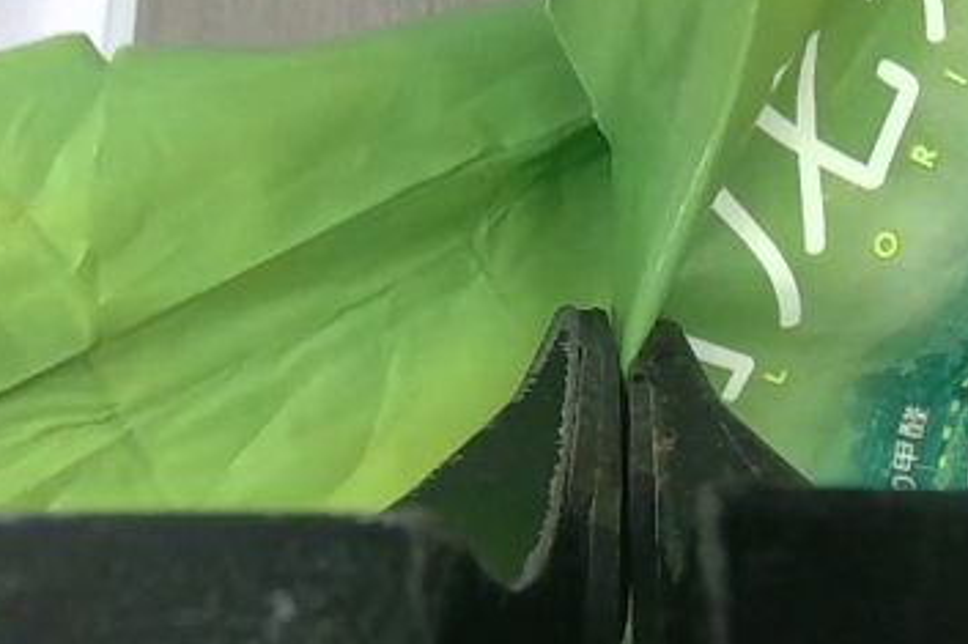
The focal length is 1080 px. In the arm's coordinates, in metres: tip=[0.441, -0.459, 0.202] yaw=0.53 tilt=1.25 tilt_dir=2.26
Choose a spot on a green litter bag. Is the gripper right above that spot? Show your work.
Green litter bag: pixel (815, 116)
Spot straight below the gripper: (889, 464)
Offset right in the image ≈ 0.028 m, ignoring height (the point only appears left of the landing spot because of the viewpoint)
Offset up in the image ≈ 0.031 m
Image right, in the arm's axes = (cos(yaw), sin(yaw)) = (cos(0.53), sin(0.53)) = (0.863, 0.506)
Image up, in the arm's axes = (-sin(yaw), cos(yaw)) = (-0.506, 0.863)
Move = offset right × image right + offset up × image up = 0.028 × (0.863, 0.506) + 0.031 × (-0.506, 0.863) = (0.008, 0.041) m
Goal = tip + move = (0.441, -0.459) + (0.008, 0.041) = (0.449, -0.418) m
Length of the move = √(0.008² + 0.041²) = 0.042 m
Lined up (within 0.02 m)? 0.042 ≥ 0.02, so no
